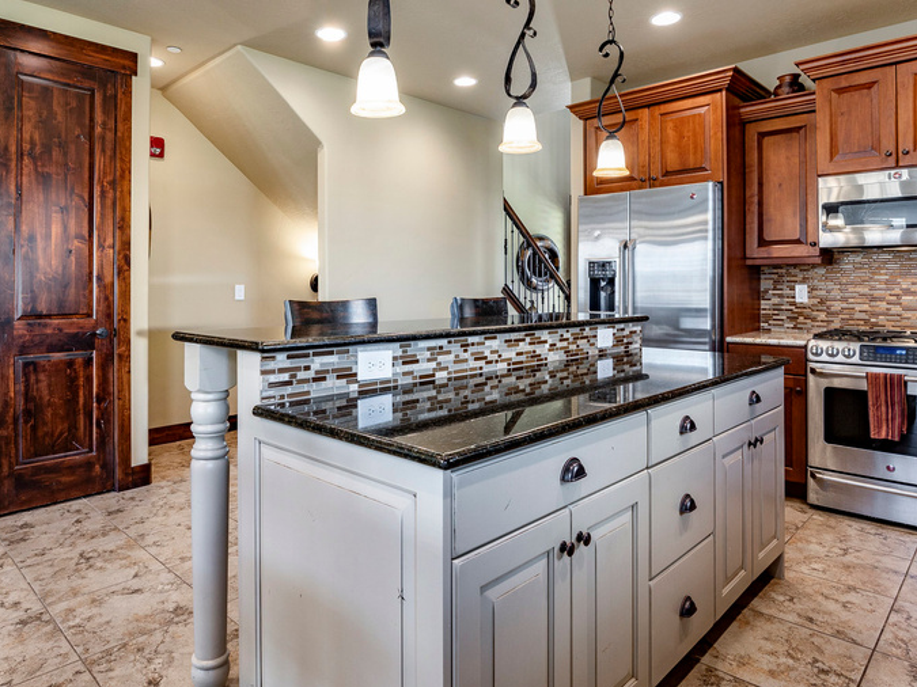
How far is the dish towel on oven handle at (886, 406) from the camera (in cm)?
299.4
